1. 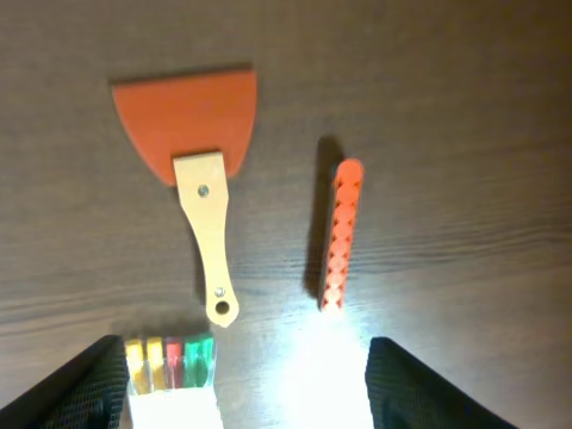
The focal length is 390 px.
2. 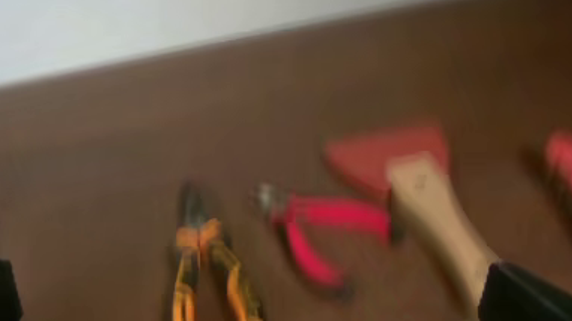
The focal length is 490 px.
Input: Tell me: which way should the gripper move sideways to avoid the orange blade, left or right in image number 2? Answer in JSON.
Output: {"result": "left"}
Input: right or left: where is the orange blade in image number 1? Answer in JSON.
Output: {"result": "left"}
